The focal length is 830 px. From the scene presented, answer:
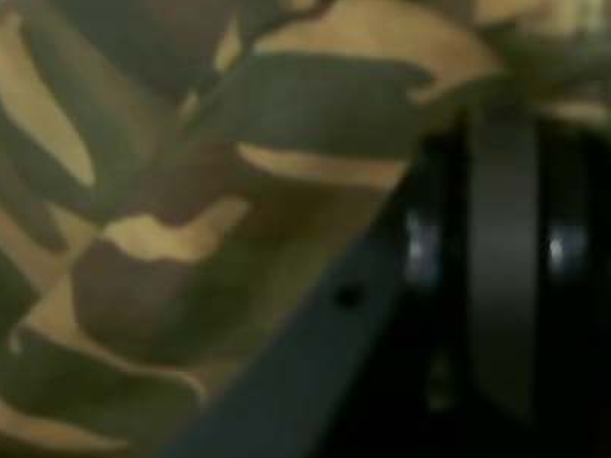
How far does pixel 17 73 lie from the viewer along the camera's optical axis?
16.2 cm

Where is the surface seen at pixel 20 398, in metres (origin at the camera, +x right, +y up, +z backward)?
(-0.048, -0.030, -0.164)

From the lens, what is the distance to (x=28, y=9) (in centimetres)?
16.0

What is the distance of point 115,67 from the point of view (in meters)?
0.153

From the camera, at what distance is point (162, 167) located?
144mm

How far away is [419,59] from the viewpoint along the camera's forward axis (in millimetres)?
116

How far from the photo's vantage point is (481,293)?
88 millimetres

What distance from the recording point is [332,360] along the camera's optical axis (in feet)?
0.253

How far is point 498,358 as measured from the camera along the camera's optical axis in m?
0.089

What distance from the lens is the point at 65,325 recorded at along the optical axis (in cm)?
15.8

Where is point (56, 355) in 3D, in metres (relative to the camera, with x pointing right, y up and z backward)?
(-0.041, -0.022, -0.159)

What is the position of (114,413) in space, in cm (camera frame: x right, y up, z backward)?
(-3.0, -3.1, -15.2)
